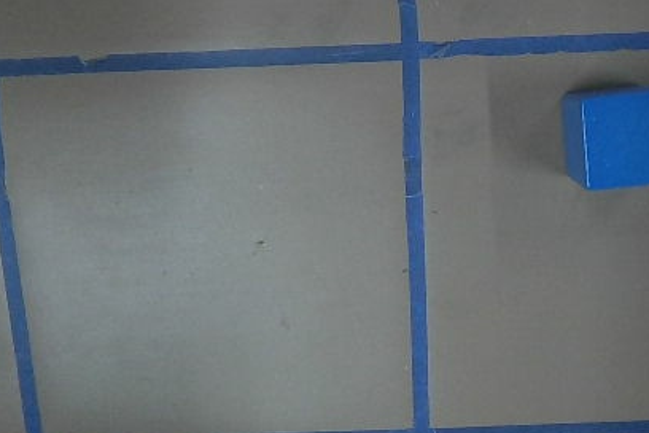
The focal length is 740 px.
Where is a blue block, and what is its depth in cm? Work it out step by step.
Position in the image: (619, 129)
Opposite edges: (617, 90), (624, 186)
Size in the image = sqrt((624 - 617)^2 + (186 - 90)^2) = 96 px
Real size: about 5.1 cm
Depth = focal length * real size / size in the image = 740 * 5.1 / 96 = 39.3 cm
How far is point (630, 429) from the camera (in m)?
0.47
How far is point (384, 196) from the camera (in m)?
0.44
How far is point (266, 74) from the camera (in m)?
0.43
